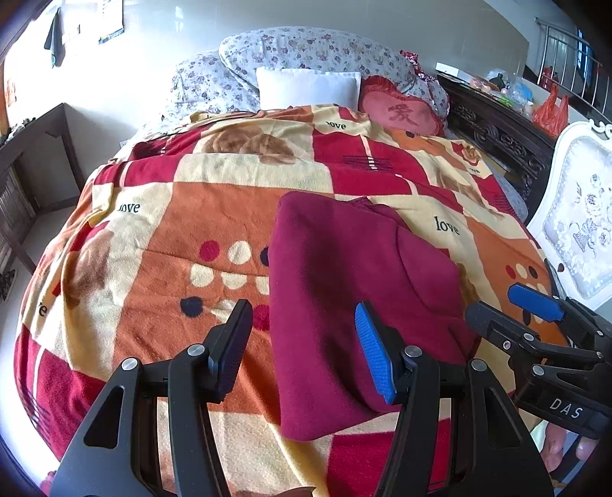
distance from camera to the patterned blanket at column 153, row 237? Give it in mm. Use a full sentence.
From the lens, the patterned blanket at column 153, row 237 is about 281mm away.
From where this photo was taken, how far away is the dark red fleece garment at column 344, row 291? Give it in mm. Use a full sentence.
The distance from the camera to the dark red fleece garment at column 344, row 291 is 206mm.
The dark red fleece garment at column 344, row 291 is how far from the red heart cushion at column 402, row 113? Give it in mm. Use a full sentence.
The distance from the red heart cushion at column 402, row 113 to the dark red fleece garment at column 344, row 291 is 912mm.
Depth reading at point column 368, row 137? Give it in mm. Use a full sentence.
The estimated depth of point column 368, row 137 from the camera is 526mm.
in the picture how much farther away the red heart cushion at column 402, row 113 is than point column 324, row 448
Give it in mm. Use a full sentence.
Seen from the camera, the red heart cushion at column 402, row 113 lies further off than point column 324, row 448 by about 629mm.
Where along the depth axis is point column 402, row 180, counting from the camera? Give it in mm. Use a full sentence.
Point column 402, row 180 appears at a camera distance of 361mm.
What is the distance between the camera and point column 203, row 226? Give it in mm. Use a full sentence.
The distance between the lens and point column 203, row 226 is 312mm.
